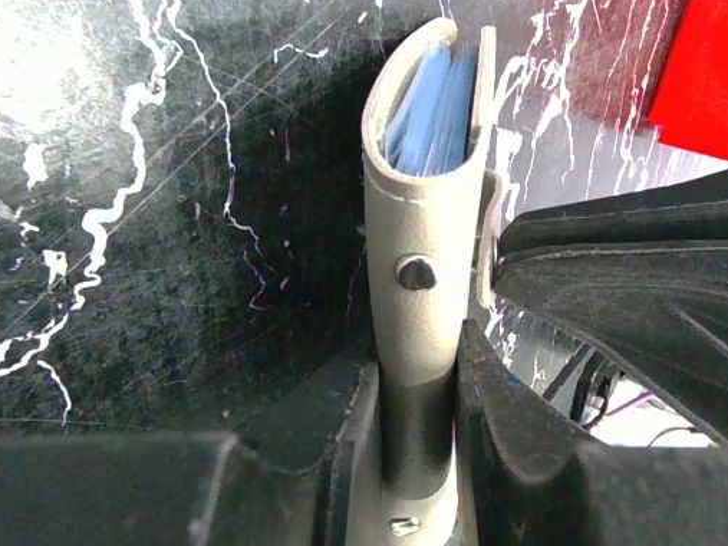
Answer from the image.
Operator: How long would a straight line from the point at column 43, row 197 to the point at column 128, row 380 be?
[1] 2.2 cm
[2] 3.7 cm
Robot: 2
Operator: From this vantage point, how far off is the point at column 430, row 528?
[1] 7.0 cm
[2] 56.8 cm
[3] 28.3 cm
[4] 14.1 cm
Robot: 4
Operator: What's nearer the camera in this picture, the point at column 148, row 26 or the point at column 392, row 391?
[1] the point at column 392, row 391
[2] the point at column 148, row 26
Robot: 2
